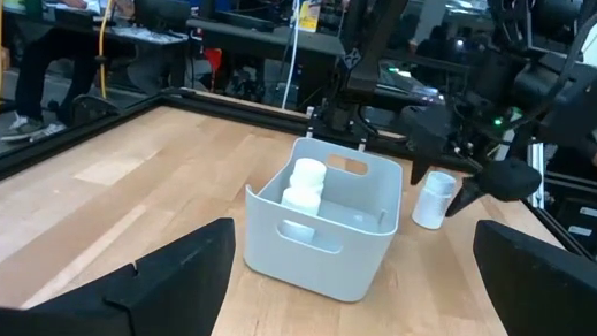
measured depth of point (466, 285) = 39.9 centimeters
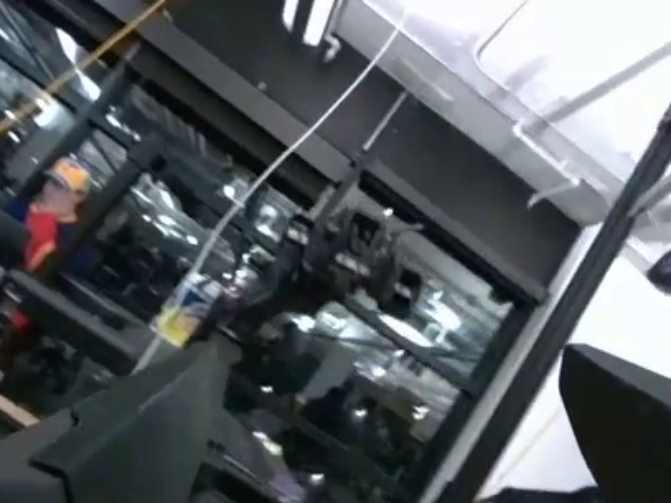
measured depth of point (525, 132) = 346.7 centimeters
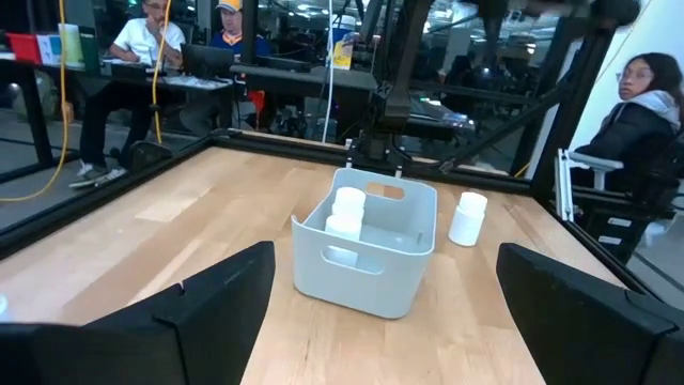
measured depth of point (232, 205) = 52.3 centimeters
